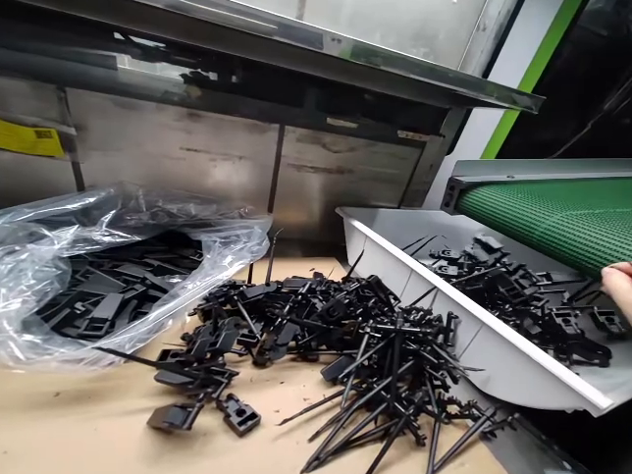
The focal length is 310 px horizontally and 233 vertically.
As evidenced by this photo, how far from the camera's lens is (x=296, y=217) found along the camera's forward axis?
2.472ft

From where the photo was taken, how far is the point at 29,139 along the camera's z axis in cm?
42.3

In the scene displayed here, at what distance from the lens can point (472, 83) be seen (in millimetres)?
363

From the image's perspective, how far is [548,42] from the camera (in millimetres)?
564

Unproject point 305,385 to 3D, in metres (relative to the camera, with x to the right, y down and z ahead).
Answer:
(-0.009, 0.186, 0.292)

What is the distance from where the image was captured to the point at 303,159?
526 millimetres

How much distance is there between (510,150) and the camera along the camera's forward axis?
6.571ft

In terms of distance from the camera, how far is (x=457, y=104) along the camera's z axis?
0.52 m

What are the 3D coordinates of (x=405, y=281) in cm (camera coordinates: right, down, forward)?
(12.0, 7.9, 40.2)

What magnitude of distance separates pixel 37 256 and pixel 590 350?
61.7cm

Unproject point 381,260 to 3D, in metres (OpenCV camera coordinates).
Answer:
(0.096, 0.046, 0.446)

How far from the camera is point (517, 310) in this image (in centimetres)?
32.8

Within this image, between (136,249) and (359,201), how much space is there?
1.273 ft

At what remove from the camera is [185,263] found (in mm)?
444
